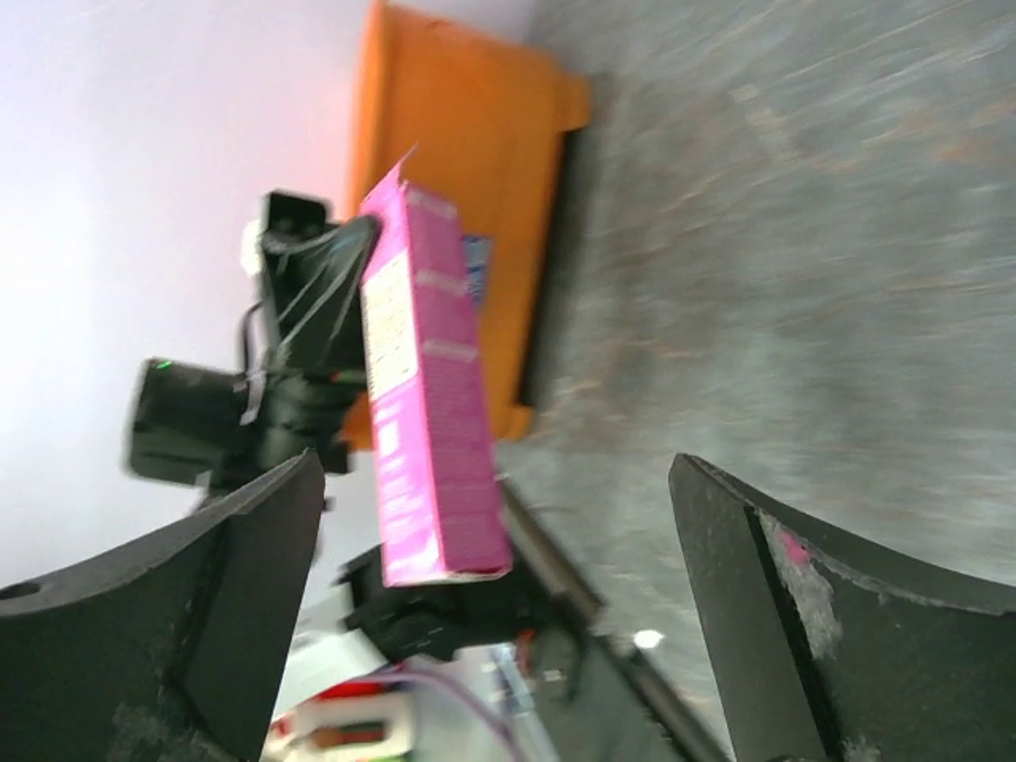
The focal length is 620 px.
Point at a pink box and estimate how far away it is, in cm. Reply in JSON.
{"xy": [438, 492], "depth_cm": 22.0}
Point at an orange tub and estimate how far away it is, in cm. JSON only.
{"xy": [484, 107], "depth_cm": 45.2}
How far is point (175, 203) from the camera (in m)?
0.634
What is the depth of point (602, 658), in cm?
42.4
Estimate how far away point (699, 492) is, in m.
0.131
